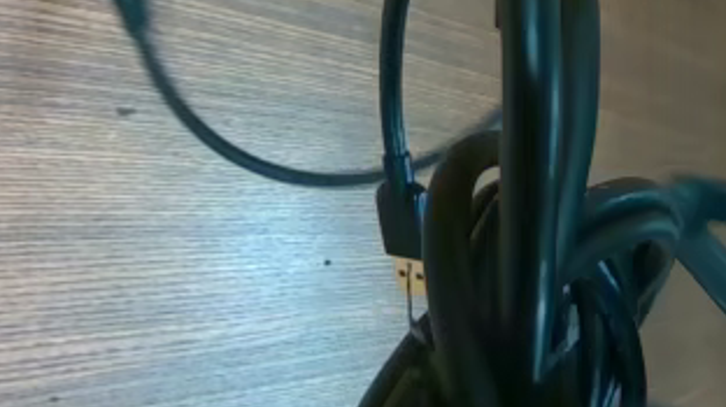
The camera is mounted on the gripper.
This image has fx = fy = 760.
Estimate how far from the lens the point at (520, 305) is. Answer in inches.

Looks like 3.6 in.

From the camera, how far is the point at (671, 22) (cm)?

Maybe 60.9 cm.

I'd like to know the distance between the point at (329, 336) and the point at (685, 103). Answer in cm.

They're about 41.7 cm apart.

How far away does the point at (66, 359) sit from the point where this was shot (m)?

0.314 m from the camera.

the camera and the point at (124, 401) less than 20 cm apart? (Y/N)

N

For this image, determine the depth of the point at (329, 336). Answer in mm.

Close to 396 mm.

